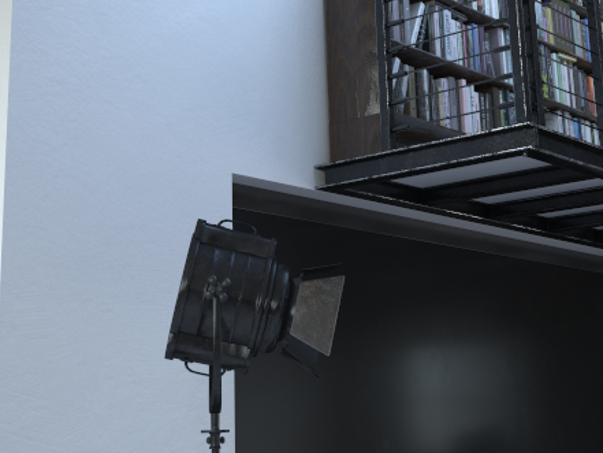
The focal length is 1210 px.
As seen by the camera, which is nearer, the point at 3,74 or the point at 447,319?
the point at 3,74

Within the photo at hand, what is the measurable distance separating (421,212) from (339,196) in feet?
1.83

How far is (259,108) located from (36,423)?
4.88ft

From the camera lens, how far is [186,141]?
4.17 meters

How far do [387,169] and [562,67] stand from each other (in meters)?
1.74

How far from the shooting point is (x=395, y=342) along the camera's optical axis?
16.9ft

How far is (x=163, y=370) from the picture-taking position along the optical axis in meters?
3.97

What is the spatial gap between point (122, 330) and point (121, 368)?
0.12 meters

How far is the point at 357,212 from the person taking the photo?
506 cm

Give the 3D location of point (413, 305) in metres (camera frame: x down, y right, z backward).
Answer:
(0.34, 0.48, -5.29)

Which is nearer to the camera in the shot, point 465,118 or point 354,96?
point 354,96

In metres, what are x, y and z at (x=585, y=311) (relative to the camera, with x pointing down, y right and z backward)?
(0.44, 1.50, -6.50)

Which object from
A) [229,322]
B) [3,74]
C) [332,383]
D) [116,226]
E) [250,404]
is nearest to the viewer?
[229,322]

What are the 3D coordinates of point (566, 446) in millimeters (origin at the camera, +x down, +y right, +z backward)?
(1072, 1305, -6139)

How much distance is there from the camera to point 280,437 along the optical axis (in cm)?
453

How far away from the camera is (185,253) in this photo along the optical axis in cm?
411

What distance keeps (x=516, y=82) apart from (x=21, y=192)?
5.63 ft

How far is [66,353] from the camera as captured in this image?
3673 mm

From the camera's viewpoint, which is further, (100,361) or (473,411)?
(473,411)

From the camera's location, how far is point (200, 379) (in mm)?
4089

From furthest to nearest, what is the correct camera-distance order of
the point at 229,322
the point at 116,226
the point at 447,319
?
the point at 447,319
the point at 116,226
the point at 229,322

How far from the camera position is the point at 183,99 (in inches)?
165

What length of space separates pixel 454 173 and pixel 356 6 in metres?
0.77
